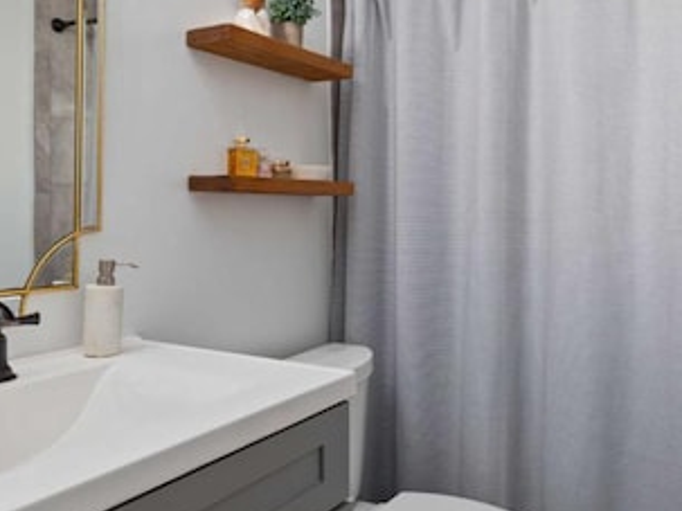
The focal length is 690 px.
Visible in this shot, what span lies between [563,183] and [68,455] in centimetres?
144

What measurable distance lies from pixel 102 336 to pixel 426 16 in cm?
133

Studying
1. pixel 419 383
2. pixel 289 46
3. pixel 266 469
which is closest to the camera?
pixel 266 469

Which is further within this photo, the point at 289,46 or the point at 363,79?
the point at 363,79

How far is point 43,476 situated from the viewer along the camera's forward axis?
2.50ft

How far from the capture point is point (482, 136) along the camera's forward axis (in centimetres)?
194

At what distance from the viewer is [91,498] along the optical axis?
76 centimetres

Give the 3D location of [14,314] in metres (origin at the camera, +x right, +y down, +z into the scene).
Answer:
(-0.60, 0.11, 1.28)

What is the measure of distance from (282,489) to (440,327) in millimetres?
1074

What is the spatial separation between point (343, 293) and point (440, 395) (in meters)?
0.42

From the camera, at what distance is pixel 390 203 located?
2.12 meters

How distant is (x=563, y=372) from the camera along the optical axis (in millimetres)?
1878

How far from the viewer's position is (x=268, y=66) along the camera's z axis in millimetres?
1824

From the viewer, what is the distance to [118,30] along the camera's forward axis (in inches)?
56.9

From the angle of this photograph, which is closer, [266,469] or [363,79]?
[266,469]

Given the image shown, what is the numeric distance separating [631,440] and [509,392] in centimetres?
33

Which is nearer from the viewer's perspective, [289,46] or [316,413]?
[316,413]

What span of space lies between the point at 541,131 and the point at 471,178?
0.77ft

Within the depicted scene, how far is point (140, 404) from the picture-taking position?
116 centimetres

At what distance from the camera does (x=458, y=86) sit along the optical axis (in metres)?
2.00

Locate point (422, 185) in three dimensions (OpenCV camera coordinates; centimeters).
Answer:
(24, -21, 204)

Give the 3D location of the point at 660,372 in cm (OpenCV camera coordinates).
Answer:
(81, 29, 177)

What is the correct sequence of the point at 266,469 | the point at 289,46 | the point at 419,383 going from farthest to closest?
1. the point at 419,383
2. the point at 289,46
3. the point at 266,469
